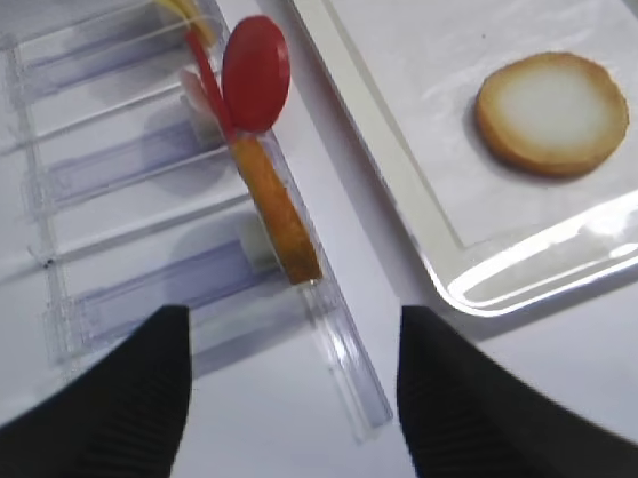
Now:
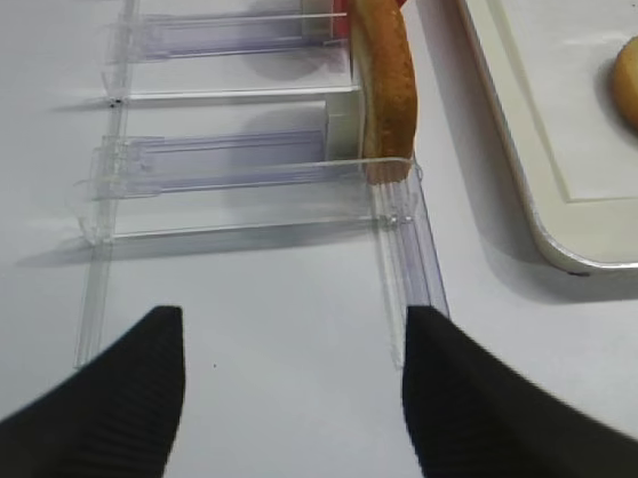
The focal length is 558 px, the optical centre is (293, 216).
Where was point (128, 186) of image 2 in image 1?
[85, 344]
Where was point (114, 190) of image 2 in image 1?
[73, 351]
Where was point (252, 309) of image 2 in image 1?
[225, 431]
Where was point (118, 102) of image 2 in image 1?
[50, 262]
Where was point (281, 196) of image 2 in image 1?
[223, 313]
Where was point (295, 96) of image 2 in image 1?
[209, 208]
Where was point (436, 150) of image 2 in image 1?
[344, 229]
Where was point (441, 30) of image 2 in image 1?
[321, 104]
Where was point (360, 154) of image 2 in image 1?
[279, 265]
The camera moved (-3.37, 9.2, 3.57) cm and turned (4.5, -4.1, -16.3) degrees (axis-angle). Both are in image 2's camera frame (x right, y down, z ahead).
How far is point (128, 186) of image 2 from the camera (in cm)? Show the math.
Same point in image 1: (85, 344)
Lens distortion: small
With the camera's turn undone = (85, 344) rotated by (-4.5, 4.1, 16.3) degrees = (93, 329)
Parallax in y = 329 - 186 = 143 px
Pixels from centre = 329 - 216 = 113 px
Depth = (focal length * move down - pixels from centre * move ahead) / parallax = (558 * 9.2 - 113 * 3.57) / 143 = (5133.6 - 403.41) / 143 = 4730.19 / 143 = 33.1 cm
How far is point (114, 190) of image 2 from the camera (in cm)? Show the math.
Same point in image 1: (73, 351)
Lens distortion: small
With the camera's turn undone = (73, 351) rotated by (-4.5, 4.1, 16.3) degrees = (80, 332)
Parallax in y = 332 - 190 = 142 px
Pixels from centre = 332 - 216 = 116 px
Depth = (focal length * move down - pixels from centre * move ahead) / parallax = (558 * 9.2 - 116 * 3.57) / 142 = (5133.6 - 414.12) / 142 = 4719.48 / 142 = 33.2 cm
